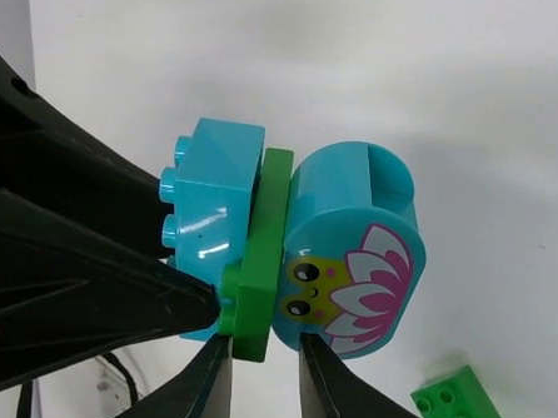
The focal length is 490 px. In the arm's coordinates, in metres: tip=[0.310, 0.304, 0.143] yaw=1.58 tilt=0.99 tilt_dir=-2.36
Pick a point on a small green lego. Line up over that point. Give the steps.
Small green lego: at (453, 401)
Going straight down, the gripper lands at: (274, 338)
Gap right in the image ≈ 0.000 m
Gap up in the image ≈ -0.068 m
Image right, in the arm's axes = (cos(yaw), sin(yaw)) = (cos(1.58), sin(1.58)) = (-0.009, 1.000)
Image up, in the arm's axes = (-sin(yaw), cos(yaw)) = (-1.000, -0.009)
Move = gap right * image right + gap up * image up = 0.000 * (-0.009, 1.000) + (-0.068) * (-1.000, -0.009) = (0.068, 0.001) m
Goal = tip + move = (0.310, 0.304) + (0.068, 0.001) = (0.378, 0.305) m
Length of the move = sqrt(0.068^2 + 0.001^2) = 0.068 m
Lined up to begin with (within 0.02 m)? 0.068 >= 0.02, so no
